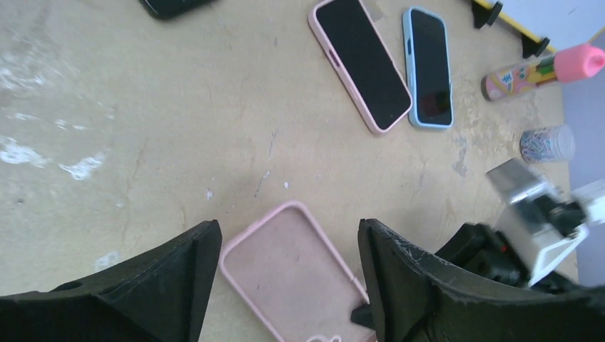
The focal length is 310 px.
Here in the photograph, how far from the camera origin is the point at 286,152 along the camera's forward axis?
0.290m

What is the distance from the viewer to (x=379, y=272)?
0.385 feet

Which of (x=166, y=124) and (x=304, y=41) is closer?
(x=166, y=124)

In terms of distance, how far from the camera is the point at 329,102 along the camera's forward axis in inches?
12.54

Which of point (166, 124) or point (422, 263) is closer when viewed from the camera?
point (422, 263)

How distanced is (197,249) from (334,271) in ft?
0.520

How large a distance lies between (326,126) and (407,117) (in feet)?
0.405

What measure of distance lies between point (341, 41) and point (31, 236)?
303 mm

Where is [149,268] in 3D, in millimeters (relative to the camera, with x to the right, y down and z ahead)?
(-44, 26, 85)

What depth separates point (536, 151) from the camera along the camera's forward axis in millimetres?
493

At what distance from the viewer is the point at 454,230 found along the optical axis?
0.410 m

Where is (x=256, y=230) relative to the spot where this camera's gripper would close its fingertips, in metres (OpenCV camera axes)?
(-0.031, 0.018, 0.088)

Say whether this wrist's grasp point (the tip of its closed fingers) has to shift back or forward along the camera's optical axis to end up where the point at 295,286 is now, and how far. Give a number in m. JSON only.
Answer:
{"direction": "forward", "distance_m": 0.097}

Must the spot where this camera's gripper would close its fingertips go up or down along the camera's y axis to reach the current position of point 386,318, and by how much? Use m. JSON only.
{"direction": "down", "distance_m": 0.027}

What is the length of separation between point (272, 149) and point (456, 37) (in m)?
0.341

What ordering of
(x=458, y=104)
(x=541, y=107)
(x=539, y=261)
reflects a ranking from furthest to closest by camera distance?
(x=541, y=107)
(x=458, y=104)
(x=539, y=261)

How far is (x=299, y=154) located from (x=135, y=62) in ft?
0.505

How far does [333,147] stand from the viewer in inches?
12.51

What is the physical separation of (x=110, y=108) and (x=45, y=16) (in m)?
0.070

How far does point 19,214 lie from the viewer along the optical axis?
0.193 metres

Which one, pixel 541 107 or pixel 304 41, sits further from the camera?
pixel 541 107

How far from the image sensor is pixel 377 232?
122mm

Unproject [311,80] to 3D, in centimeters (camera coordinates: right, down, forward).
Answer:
(0.4, -9.4, 30.9)

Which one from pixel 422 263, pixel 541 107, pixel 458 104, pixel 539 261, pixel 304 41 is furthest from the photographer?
pixel 541 107

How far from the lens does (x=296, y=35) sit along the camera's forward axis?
30.4 centimetres

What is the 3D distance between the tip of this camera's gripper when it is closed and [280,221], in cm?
9.6

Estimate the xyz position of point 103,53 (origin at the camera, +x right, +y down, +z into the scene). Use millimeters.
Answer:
(-148, -88, 221)
